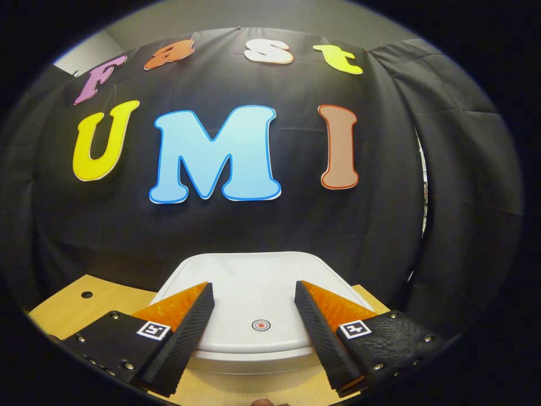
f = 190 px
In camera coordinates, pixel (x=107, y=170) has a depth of 35.1 cm.
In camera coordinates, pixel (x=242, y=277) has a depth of 20.2 cm.
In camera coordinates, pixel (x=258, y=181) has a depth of 43.8 cm.
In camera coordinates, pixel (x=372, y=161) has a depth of 53.6 cm.
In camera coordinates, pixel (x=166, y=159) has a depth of 40.1 cm.
